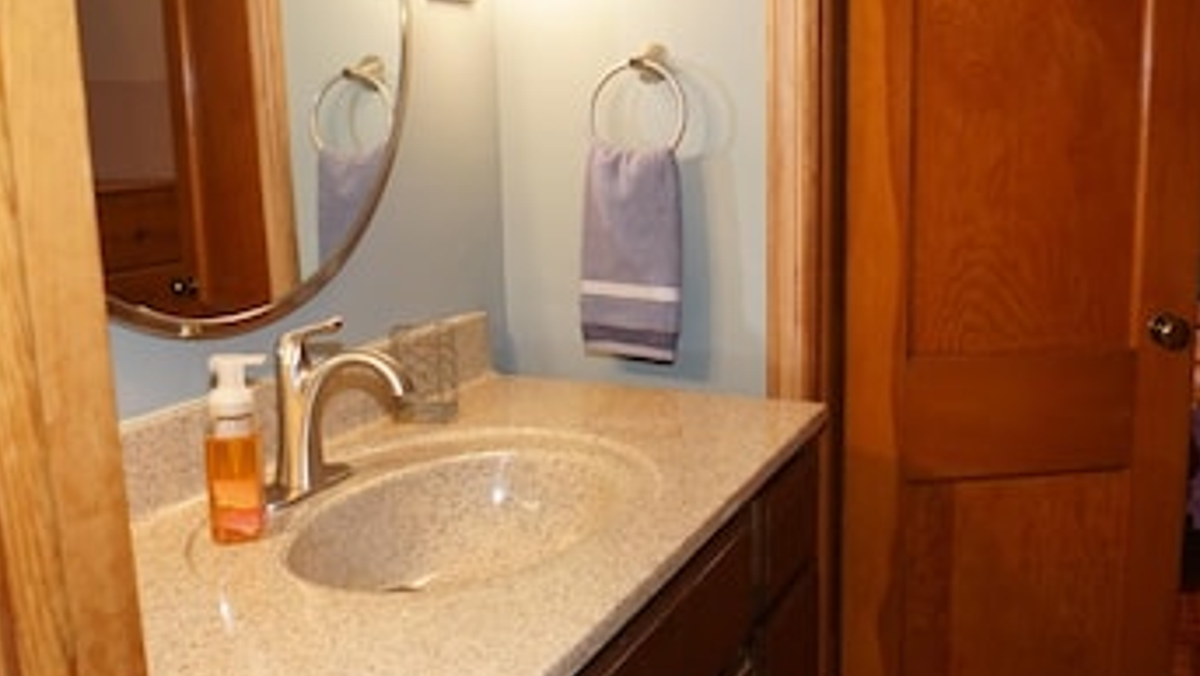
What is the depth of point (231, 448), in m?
1.204
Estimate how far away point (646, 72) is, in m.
1.838
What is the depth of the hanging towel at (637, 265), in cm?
182.2
